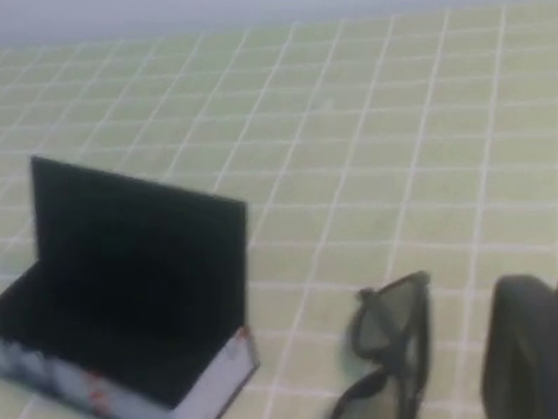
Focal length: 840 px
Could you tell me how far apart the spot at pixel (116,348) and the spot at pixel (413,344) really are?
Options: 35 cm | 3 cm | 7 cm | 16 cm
16 cm
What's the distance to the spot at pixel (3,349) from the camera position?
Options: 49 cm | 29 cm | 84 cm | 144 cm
49 cm
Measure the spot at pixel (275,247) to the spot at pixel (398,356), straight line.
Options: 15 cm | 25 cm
15 cm
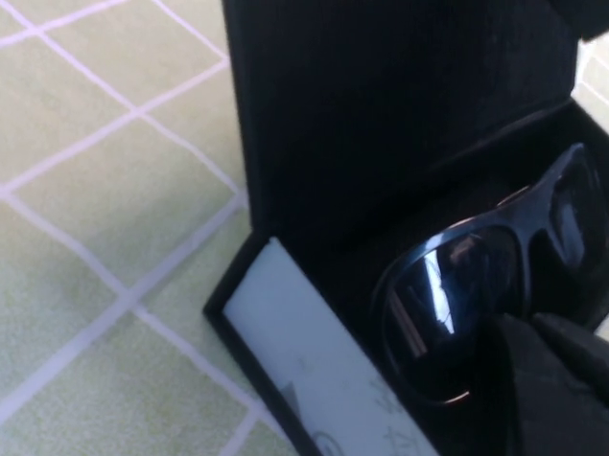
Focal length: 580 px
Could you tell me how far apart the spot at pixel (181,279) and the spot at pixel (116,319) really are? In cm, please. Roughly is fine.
2 cm.
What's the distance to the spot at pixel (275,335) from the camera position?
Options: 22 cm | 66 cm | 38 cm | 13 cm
13 cm
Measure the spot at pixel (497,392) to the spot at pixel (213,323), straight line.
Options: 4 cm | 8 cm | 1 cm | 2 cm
8 cm
